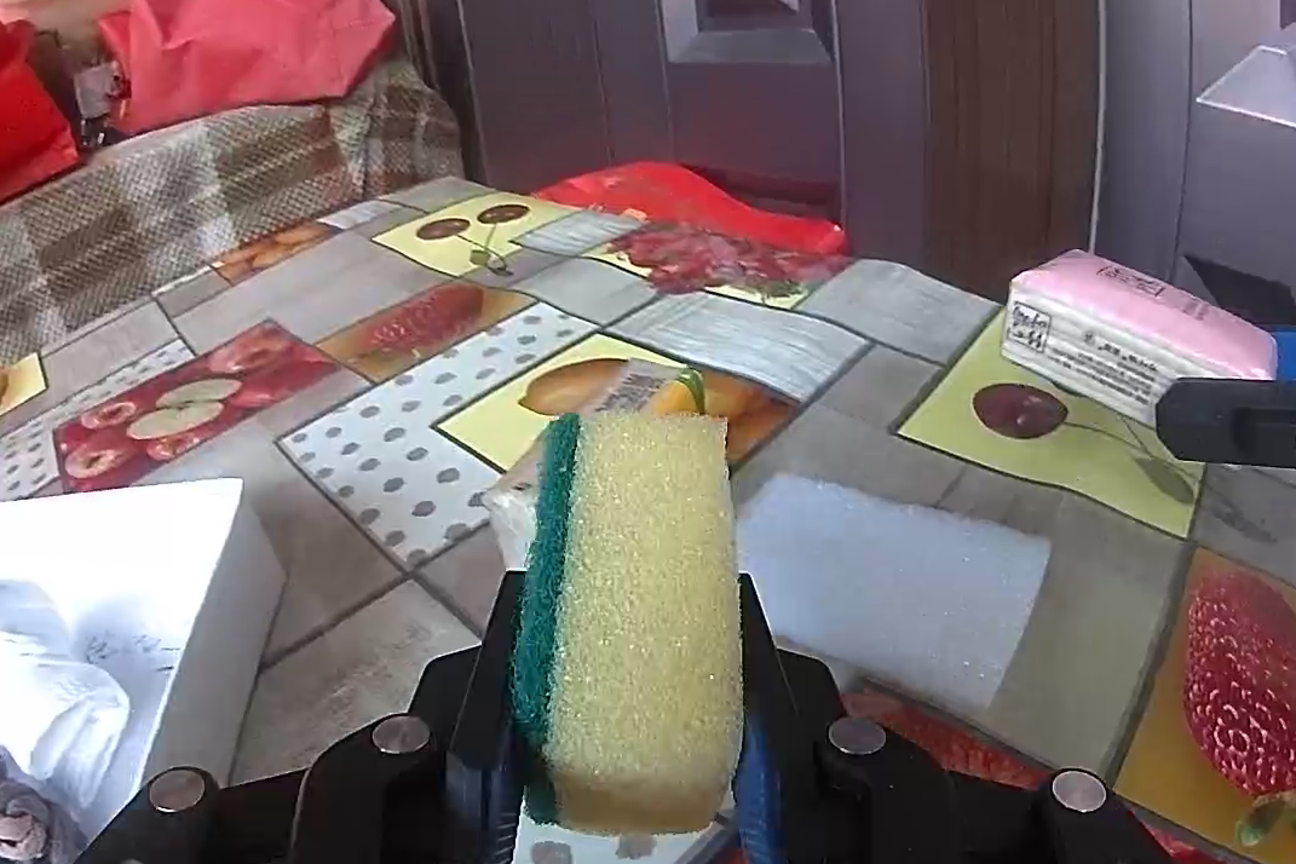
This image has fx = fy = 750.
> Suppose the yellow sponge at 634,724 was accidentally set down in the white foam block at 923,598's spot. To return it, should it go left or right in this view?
Left.
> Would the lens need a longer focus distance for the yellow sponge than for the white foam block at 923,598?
No.
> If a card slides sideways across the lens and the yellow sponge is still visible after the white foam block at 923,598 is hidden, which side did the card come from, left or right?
Right.
